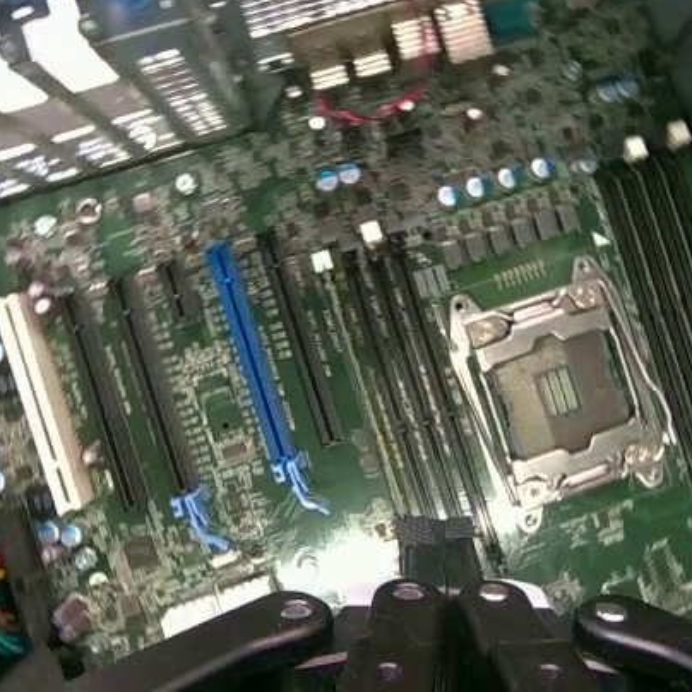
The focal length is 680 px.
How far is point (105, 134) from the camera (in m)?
0.24
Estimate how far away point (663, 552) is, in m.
0.29
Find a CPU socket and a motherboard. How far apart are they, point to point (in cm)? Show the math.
CPU socket: pixel (569, 408), depth: about 28.6 cm
Motherboard: pixel (288, 340), depth: about 27.1 cm
Offset across the image: about 12.1 cm
Depth offset = 28.6 - 27.1 = 1.5 cm
Distance = sqrt(offset across the image^2 + depth offset^2) = sqrt(12.1^2 + 1.5^2) = 12.2 cm
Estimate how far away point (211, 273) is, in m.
0.28
